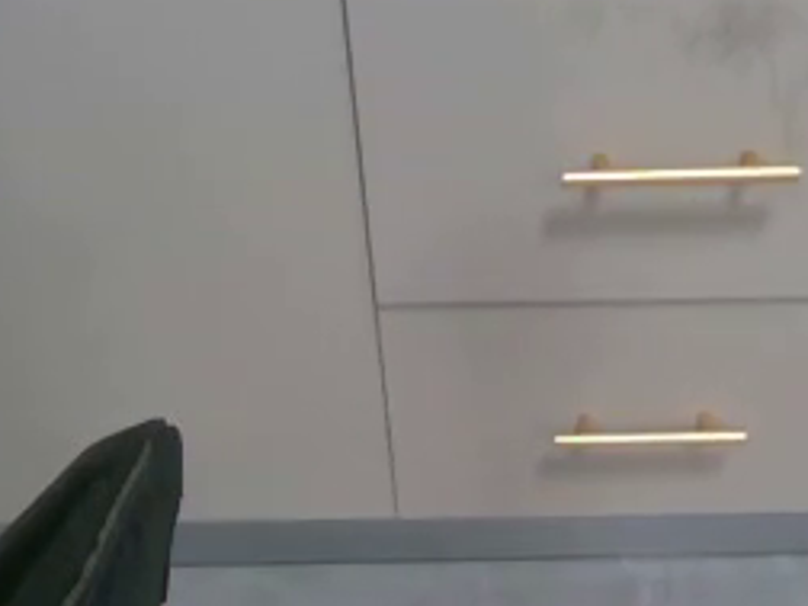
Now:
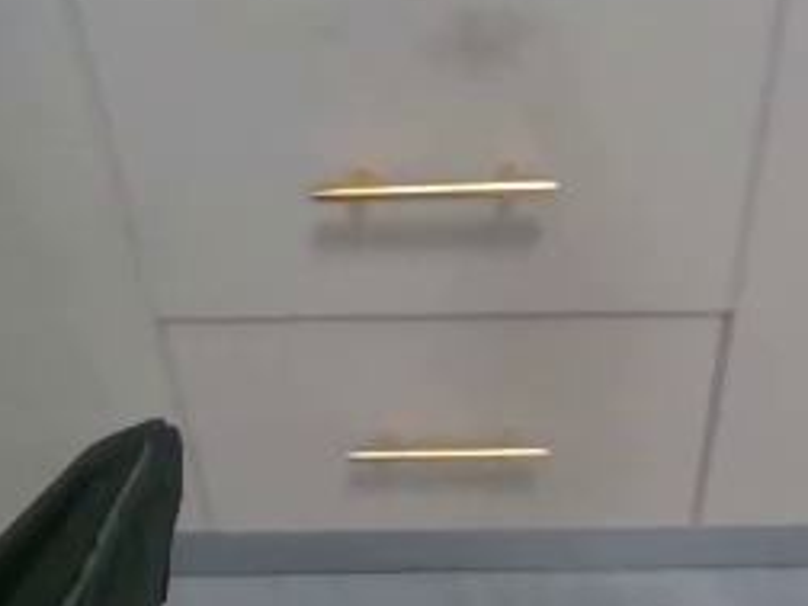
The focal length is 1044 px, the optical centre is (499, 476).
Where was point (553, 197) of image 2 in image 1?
[792, 183]
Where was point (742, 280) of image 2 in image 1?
out of view
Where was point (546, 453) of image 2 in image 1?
[742, 437]
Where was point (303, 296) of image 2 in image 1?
[524, 281]
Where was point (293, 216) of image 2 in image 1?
[527, 202]
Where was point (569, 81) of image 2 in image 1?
out of view
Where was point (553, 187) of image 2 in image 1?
[796, 173]
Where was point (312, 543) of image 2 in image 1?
[478, 530]
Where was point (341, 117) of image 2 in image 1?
[591, 103]
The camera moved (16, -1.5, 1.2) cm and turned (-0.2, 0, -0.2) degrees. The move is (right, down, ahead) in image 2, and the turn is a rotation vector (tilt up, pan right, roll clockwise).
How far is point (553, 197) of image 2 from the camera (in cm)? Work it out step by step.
Same point in image 1: (792, 183)
Lens distortion: small
With the camera's turn undone = (792, 183) rotated by (0.2, 0, 0.2) degrees = (793, 180)
Disparity in x = 793 - 553 = 240 px
Pixels from centre = 793 - 499 = 294 px
Depth = (focal length * move right - pixels from centre * move ahead) / disparity = (1044 * 16 - 294 * 1.2) / 240 = (16704 - 352.8) / 240 = 16351.2 / 240 = 68.1 cm
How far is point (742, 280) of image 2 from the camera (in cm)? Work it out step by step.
Same point in image 1: out of view, so can't triangulate
Depth ≈ 73.9 cm
